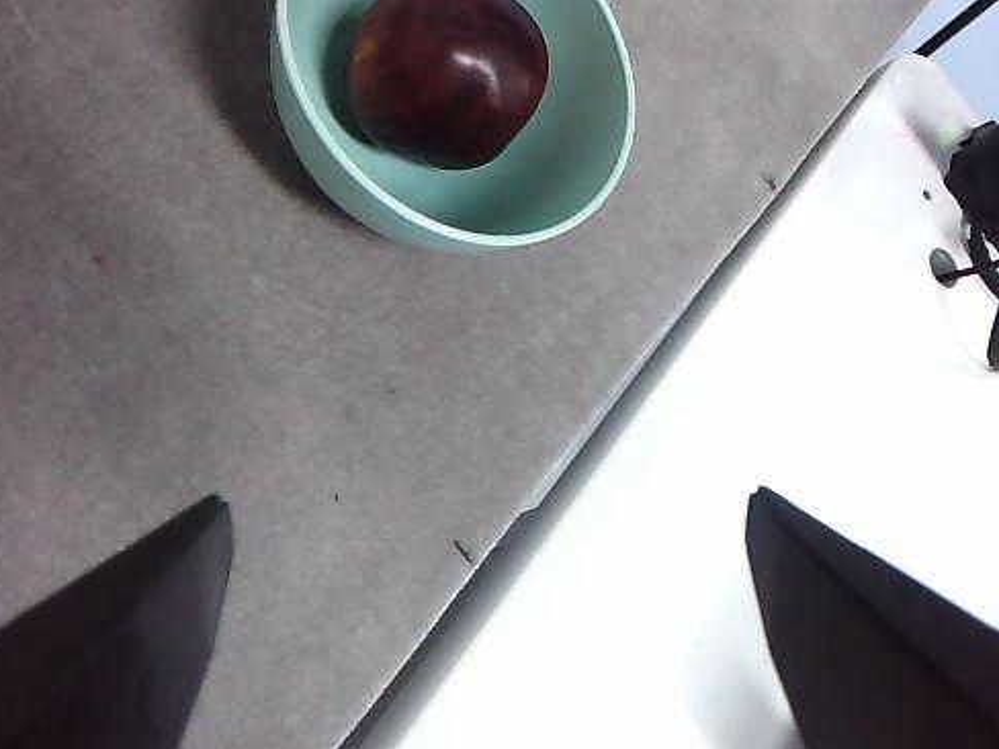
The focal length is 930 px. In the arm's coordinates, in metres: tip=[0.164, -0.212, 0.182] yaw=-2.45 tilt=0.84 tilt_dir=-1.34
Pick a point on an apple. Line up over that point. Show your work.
Apple: at (447, 58)
Where the gripper would land: (237, 592)
Error right in the picture: about 0.034 m
Error up in the picture: about 0.148 m
Picture right, in the arm's axes = (cos(yaw), sin(yaw)) = (cos(-2.45), sin(-2.45)) = (-0.770, -0.638)
Picture up, in the arm's axes = (-sin(yaw), cos(yaw)) = (0.638, -0.770)
Move = error right * picture right + error up * picture up = 0.034 * (-0.770, -0.638) + 0.148 * (0.638, -0.770) = (0.068, -0.136) m
Target = tip + move = (0.164, -0.212) + (0.068, -0.136) = (0.232, -0.348) m
Length of the move = sqrt(0.068^2 + (-0.136)^2) = 0.152 m
Lined up to begin with (within 0.02 m)? 0.152 >= 0.02, so no
